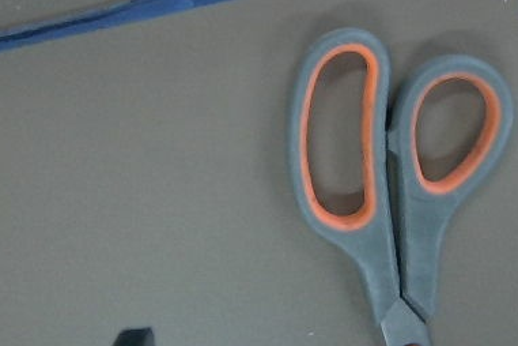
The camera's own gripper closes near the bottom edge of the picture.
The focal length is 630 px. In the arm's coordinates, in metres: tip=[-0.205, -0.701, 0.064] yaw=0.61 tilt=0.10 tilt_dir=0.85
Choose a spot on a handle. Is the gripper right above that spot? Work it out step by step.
Handle: pixel (362, 233)
Spot straight below the gripper: (312, 256)
Error right in the picture: about 0.016 m
Error up in the picture: about 0.009 m
Picture right, in the arm's axes = (cos(yaw), sin(yaw)) = (cos(0.61), sin(0.61)) = (0.820, 0.573)
Picture up, in the arm's axes = (-sin(yaw), cos(yaw)) = (-0.573, 0.820)
Move = error right * picture right + error up * picture up = 0.016 * (0.820, 0.573) + 0.009 * (-0.573, 0.820) = (0.008, 0.017) m
Goal = tip + move = (-0.205, -0.701) + (0.008, 0.017) = (-0.197, -0.684) m
Distance to move = sqrt(0.008^2 + 0.017^2) = 0.019 m
Lined up (within 0.02 m)? 0.019 < 0.02, so yes
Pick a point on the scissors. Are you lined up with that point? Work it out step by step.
Scissors: pixel (397, 270)
Spot straight below the gripper: (312, 256)
Error right in the picture: about 0.029 m
Error up in the picture: about -0.004 m
Picture right, in the arm's axes = (cos(yaw), sin(yaw)) = (cos(0.61), sin(0.61)) = (0.820, 0.573)
Picture up, in the arm's axes = (-sin(yaw), cos(yaw)) = (-0.573, 0.820)
Move = error right * picture right + error up * picture up = 0.029 * (0.820, 0.573) + (-0.004) * (-0.573, 0.820) = (0.026, 0.013) m
Goal = tip + move = (-0.205, -0.701) + (0.026, 0.013) = (-0.179, -0.688) m
Distance to move = sqrt(0.026^2 + 0.013^2) = 0.029 m
Lined up (within 0.02 m)? 0.029 >= 0.02, so no
